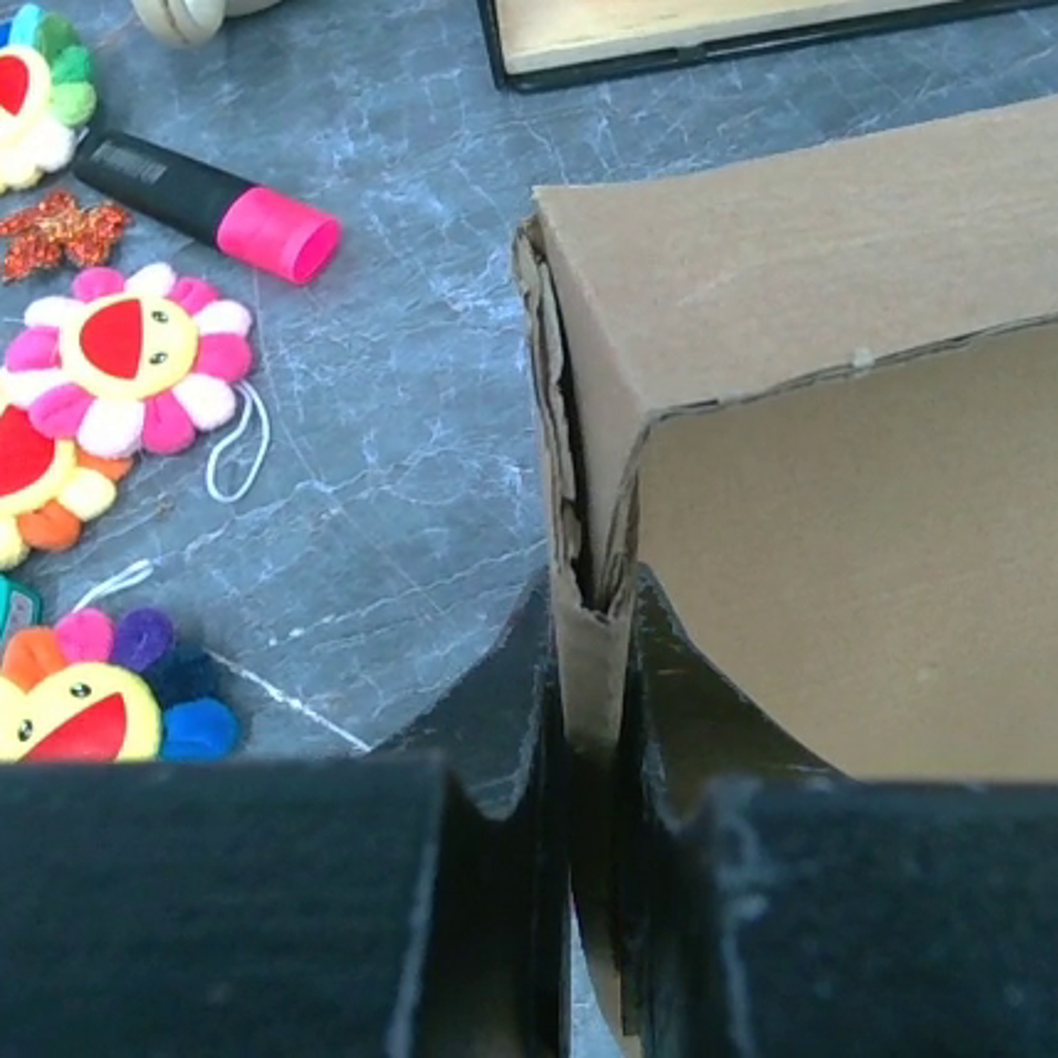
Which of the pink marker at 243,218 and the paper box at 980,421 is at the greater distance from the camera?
The pink marker is farther.
